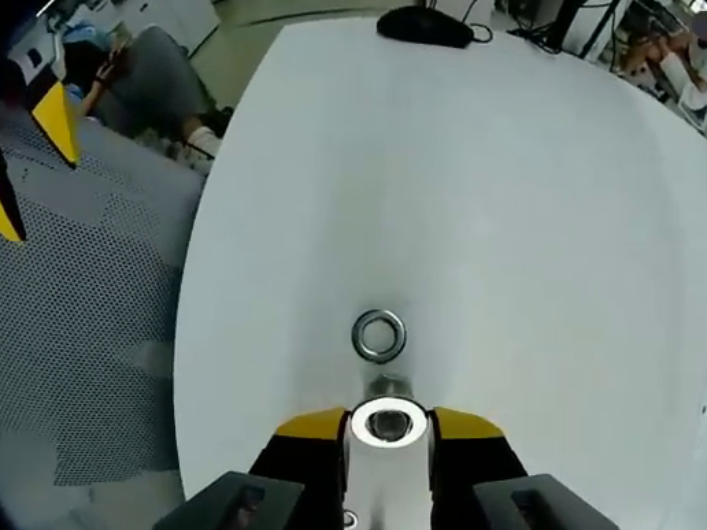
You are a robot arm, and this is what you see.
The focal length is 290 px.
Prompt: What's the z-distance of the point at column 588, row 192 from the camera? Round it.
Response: 20 cm

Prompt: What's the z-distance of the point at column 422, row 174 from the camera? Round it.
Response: 22 cm

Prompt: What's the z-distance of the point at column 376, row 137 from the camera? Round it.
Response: 23 cm

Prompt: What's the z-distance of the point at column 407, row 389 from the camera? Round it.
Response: 18 cm

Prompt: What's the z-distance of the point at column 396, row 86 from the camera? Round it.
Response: 25 cm

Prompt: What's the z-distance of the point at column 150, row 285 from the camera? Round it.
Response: 22 cm

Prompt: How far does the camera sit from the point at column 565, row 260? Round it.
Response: 19 cm

